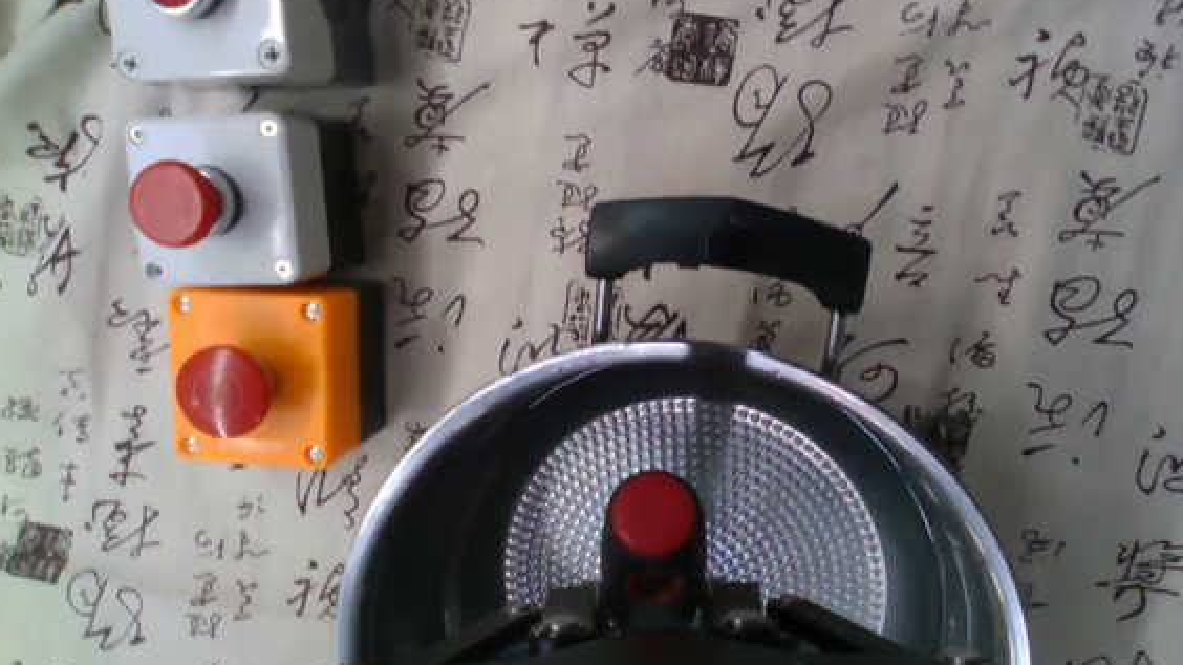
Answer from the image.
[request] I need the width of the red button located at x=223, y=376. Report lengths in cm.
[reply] 3.9 cm
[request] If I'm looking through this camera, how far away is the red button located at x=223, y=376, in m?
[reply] 0.395 m
